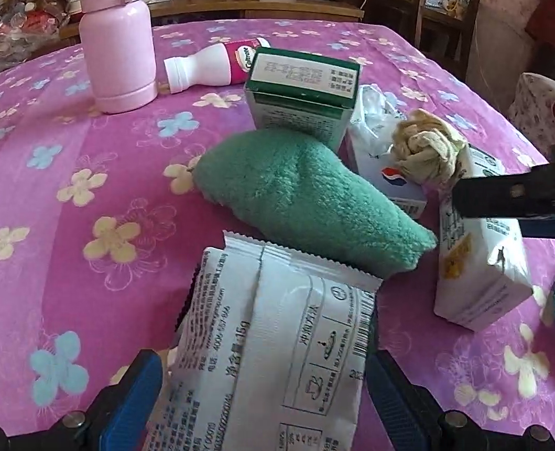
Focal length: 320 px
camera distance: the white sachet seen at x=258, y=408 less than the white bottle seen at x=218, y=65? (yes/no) Yes
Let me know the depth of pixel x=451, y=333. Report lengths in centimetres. 15.1 cm
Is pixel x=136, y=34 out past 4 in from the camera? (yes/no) Yes
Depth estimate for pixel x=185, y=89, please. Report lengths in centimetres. 30.8 cm
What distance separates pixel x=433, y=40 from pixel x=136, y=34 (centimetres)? 158.6 cm
